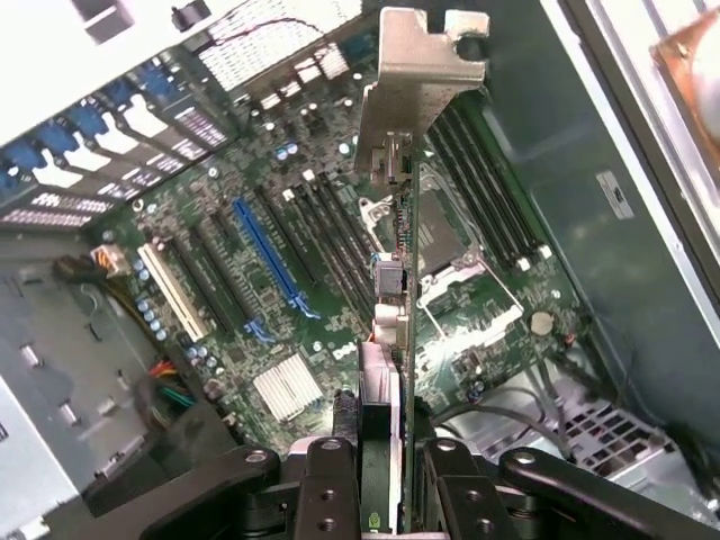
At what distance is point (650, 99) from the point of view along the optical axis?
0.387m

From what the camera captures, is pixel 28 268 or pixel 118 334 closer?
pixel 28 268

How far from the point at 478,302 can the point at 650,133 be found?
187mm

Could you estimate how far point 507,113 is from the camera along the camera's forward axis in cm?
32.7

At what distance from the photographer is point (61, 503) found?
223mm

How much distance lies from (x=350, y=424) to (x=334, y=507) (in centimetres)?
4.9

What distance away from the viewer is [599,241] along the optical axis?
0.297 metres

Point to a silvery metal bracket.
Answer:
(421, 90)

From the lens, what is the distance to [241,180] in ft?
1.178

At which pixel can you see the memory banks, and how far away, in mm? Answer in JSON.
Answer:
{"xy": [485, 191], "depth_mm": 364}

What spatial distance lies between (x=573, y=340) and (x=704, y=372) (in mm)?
119

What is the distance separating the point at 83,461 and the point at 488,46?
0.354 m

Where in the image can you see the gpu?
(402, 338)

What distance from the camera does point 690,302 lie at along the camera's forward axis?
229 millimetres

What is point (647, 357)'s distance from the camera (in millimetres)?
320

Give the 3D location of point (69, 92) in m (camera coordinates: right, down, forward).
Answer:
(-0.135, -0.085, 0.204)

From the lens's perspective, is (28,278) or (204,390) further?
(204,390)

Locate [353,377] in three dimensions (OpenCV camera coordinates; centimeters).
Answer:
(-0.4, 8.6, 37.2)

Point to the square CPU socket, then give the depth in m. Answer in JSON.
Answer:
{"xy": [457, 243], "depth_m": 0.365}

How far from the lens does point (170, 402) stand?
32.6 centimetres

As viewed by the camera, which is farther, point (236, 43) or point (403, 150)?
point (236, 43)
